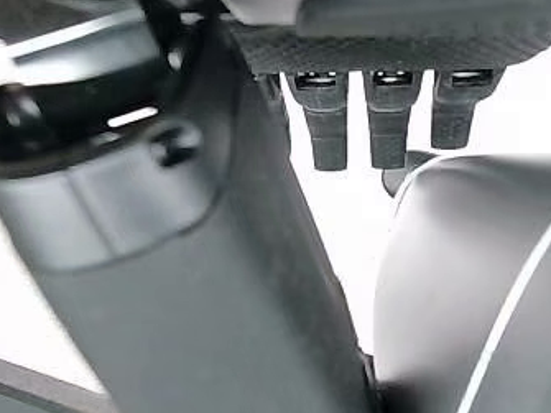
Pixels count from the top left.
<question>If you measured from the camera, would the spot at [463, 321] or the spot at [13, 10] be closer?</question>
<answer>spot at [13, 10]</answer>
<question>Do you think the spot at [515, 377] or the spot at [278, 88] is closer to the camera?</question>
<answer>spot at [515, 377]</answer>
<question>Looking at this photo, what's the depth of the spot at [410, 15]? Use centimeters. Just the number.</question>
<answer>6.6</answer>
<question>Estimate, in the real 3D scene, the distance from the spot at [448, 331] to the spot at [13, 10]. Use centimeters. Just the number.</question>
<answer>7.6</answer>
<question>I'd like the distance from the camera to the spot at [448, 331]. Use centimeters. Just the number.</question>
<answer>8.3</answer>
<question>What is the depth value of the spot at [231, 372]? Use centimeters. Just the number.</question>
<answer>6.8</answer>
